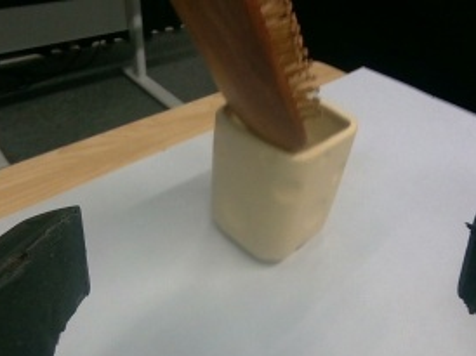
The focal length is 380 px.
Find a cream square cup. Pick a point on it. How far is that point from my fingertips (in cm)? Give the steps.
Where the fingertips would meet: pixel (270, 233), depth ≈ 11.4 cm
Cream square cup: pixel (275, 186), depth ≈ 25.1 cm
Forward = object depth - fingertip depth = 25.1 - 11.4 = 13.7 cm
Right of the fingertips ≈ 1.5 cm
Down from the fingertips ≈ -2.2 cm
Total distance = √(forward² + right² + down²) = √(13.7² + 1.5² + (-2.2)²) = 14.0 cm
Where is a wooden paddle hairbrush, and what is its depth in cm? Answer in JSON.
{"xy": [244, 30], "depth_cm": 17.0}
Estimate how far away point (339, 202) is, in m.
0.375
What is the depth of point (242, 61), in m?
0.188
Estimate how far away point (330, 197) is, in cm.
30.4
